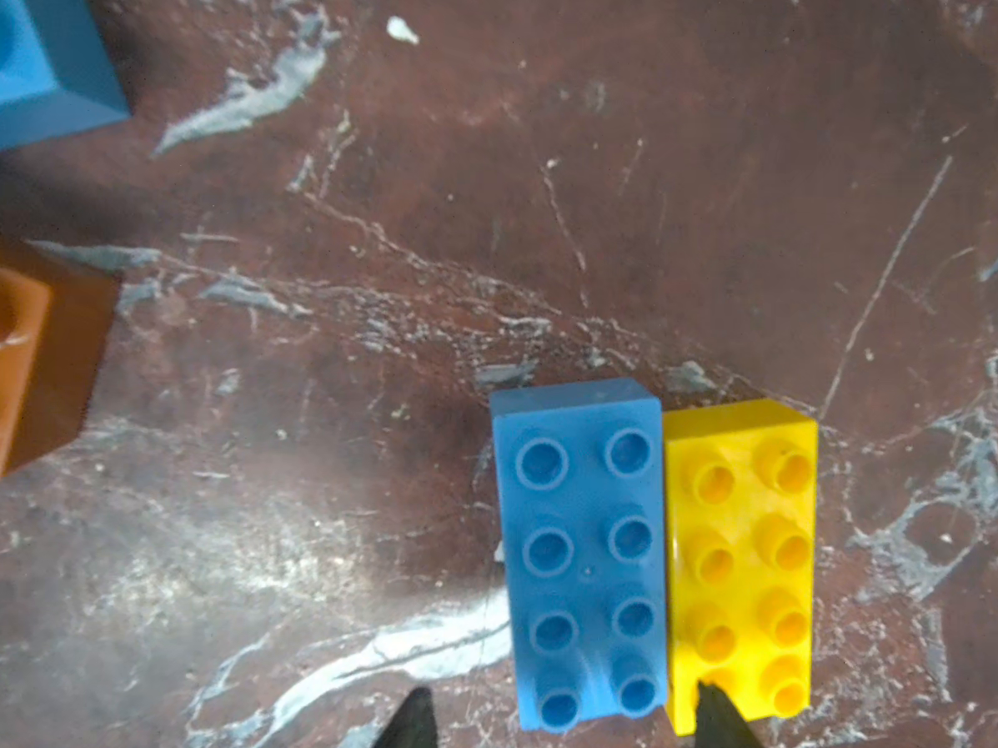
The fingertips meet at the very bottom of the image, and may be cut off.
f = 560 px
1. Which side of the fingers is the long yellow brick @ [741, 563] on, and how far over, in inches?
Right 1.4 in.
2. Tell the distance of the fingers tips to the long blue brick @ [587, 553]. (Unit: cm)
2.7 cm.
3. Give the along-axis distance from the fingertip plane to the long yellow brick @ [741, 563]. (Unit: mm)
27 mm.
